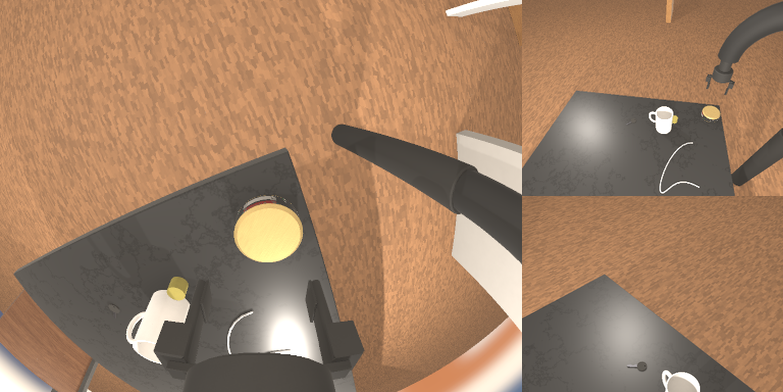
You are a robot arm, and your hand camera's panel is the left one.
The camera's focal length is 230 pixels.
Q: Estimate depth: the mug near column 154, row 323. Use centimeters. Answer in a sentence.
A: The mug near column 154, row 323 sits 28.0 centimeters from the camera.
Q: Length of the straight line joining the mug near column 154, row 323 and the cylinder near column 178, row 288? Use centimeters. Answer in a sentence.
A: The real-world distance between the mug near column 154, row 323 and the cylinder near column 178, row 288 is approximately 6.8 centimeters.
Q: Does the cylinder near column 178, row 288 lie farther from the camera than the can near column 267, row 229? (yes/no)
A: Yes
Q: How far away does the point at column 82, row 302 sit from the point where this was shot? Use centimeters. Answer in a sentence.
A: The point at column 82, row 302 has a depth from the camera of 37.4 centimeters.
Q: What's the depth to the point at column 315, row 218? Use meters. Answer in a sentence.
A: The camera is separated from the point at column 315, row 218 by 1.008 meters.
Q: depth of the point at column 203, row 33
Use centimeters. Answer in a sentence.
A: In this image, the depth of the point at column 203, row 33 is roughly 69.9 centimeters.
